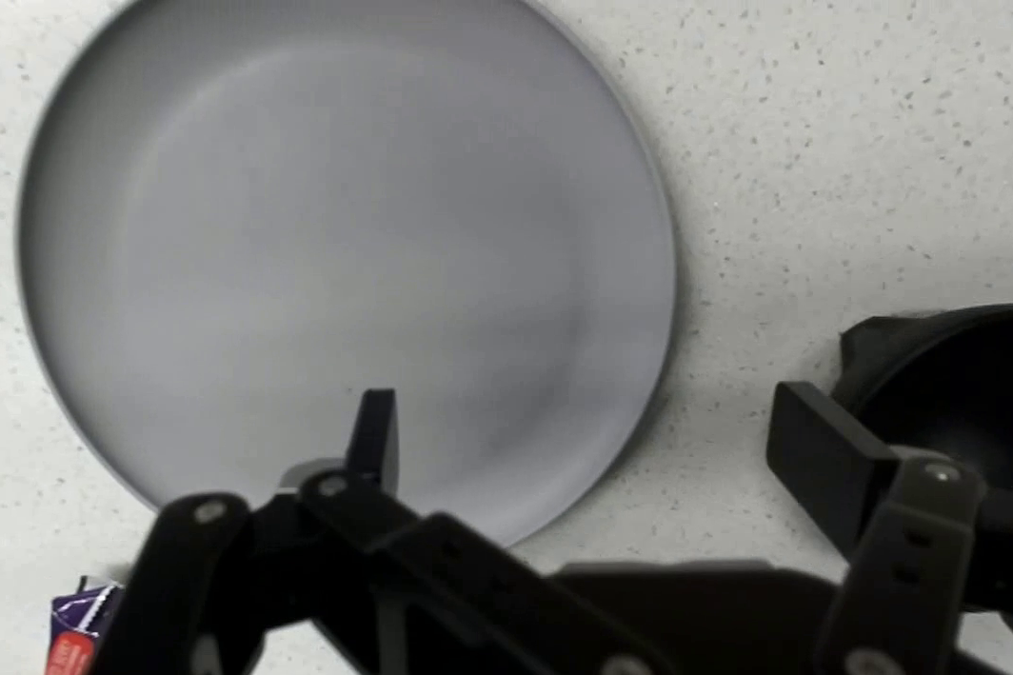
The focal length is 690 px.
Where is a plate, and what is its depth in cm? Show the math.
Pixel: (344, 206)
Edges: (19, 271), (675, 271)
Span in pixels = 675 − 19 = 656 px
Real span ≈ 26.4 cm
Distance from the camera = focal length × real span ÷ span in pixels = 690 × 26.4 ÷ 656 = 27.8 cm
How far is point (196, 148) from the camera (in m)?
0.278
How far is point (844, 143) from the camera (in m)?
0.278
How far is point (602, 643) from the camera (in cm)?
7.3
